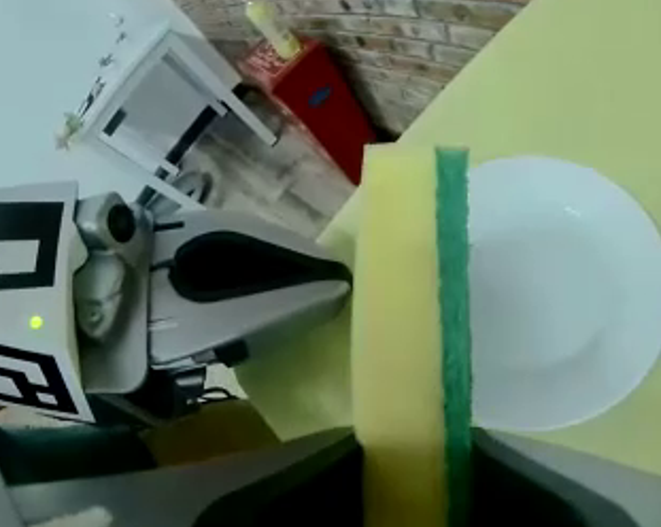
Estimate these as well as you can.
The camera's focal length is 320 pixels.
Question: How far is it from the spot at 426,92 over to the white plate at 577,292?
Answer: 821 mm

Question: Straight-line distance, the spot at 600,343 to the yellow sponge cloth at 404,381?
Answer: 110 mm

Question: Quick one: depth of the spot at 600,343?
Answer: 115 mm

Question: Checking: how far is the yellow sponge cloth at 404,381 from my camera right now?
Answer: 85 mm

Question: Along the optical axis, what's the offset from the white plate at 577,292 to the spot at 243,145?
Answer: 1727 mm

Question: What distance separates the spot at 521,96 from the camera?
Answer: 195 mm

